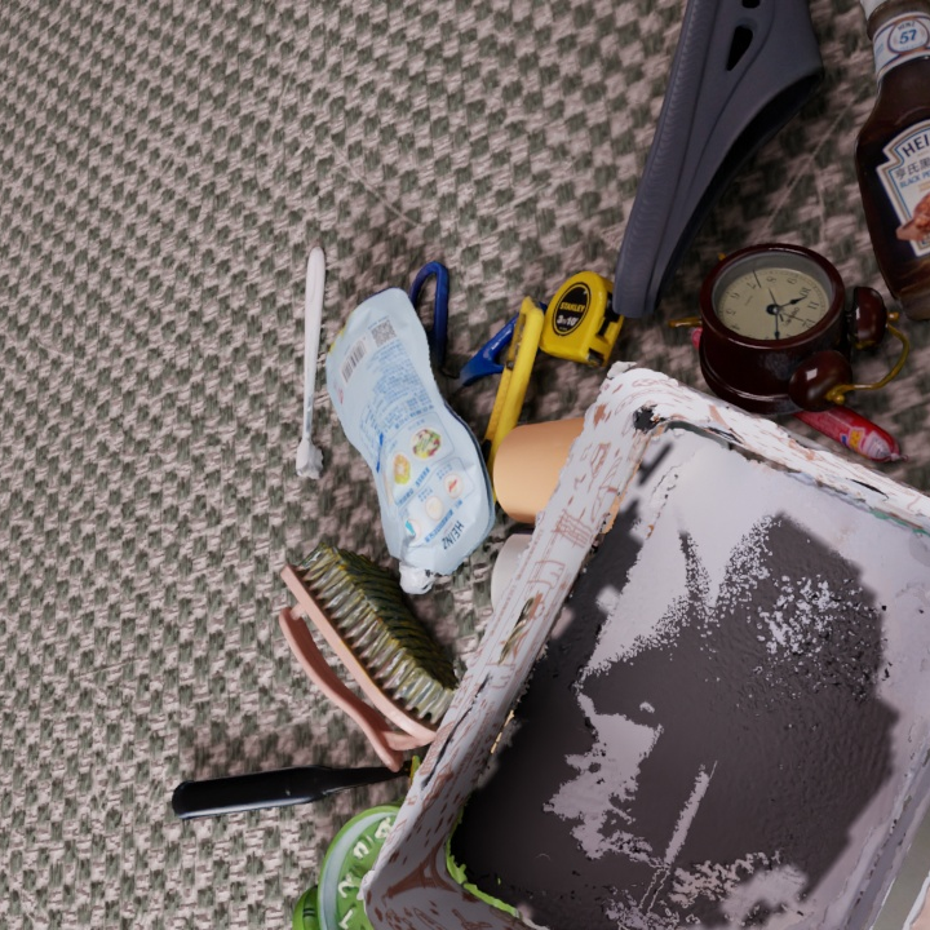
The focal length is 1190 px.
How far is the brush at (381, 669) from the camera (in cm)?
73.7
